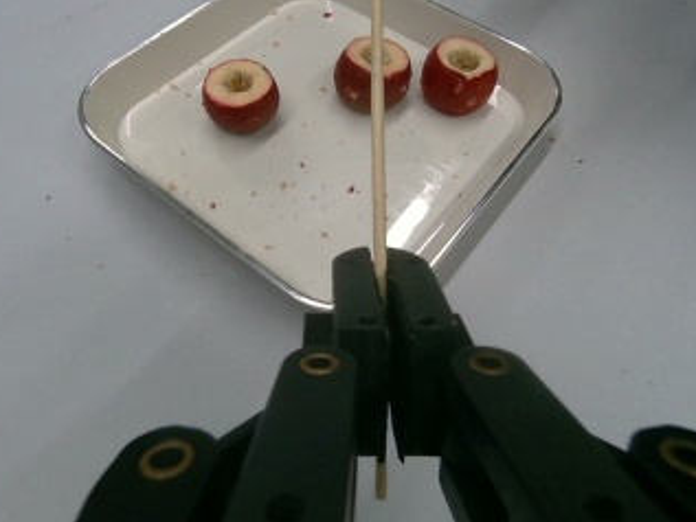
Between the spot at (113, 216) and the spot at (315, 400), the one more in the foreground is the spot at (315, 400).
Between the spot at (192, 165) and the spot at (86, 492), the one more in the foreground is the spot at (86, 492).
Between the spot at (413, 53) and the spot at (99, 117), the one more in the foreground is the spot at (99, 117).
